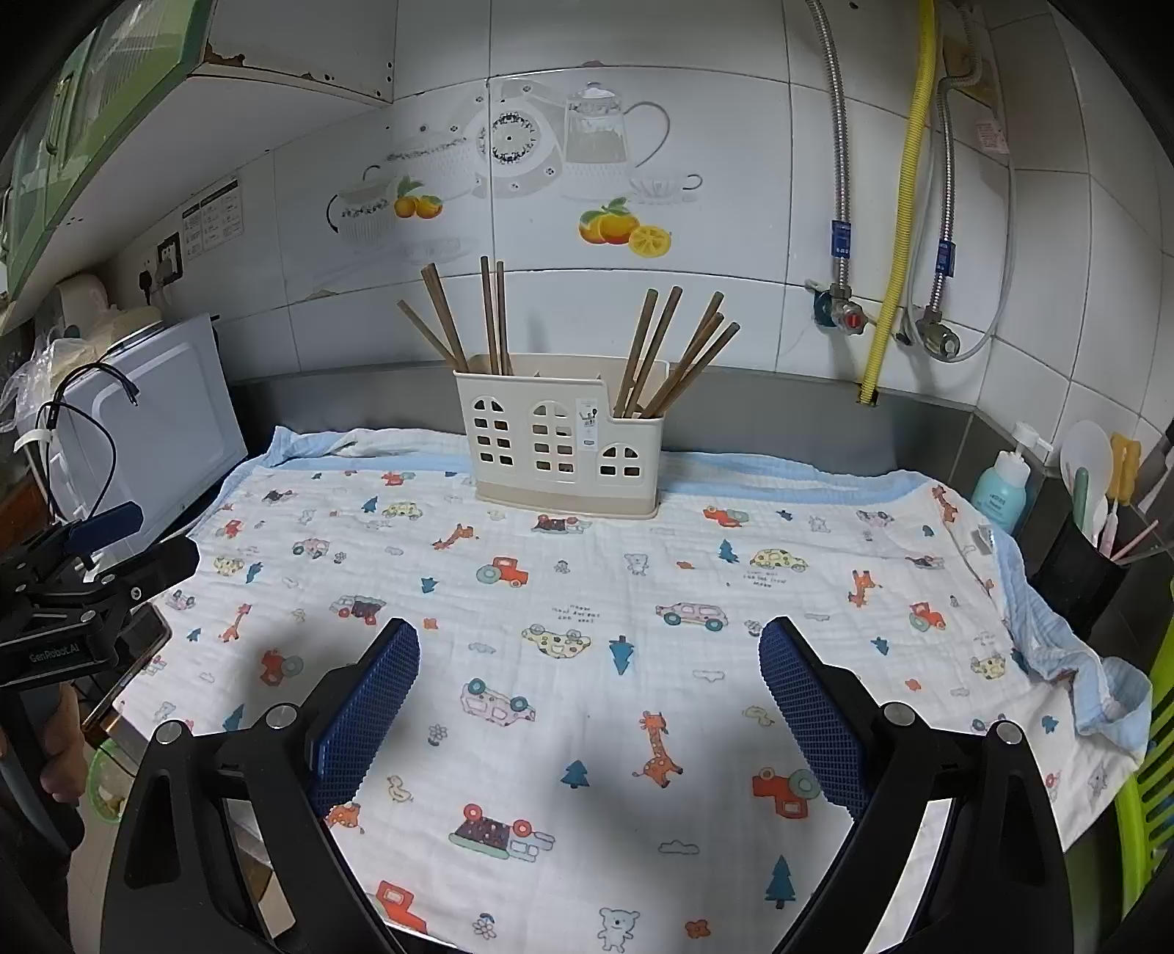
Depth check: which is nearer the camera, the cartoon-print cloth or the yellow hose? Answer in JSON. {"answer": "cartoon-print cloth"}
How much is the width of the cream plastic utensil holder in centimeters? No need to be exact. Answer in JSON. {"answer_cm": 19}
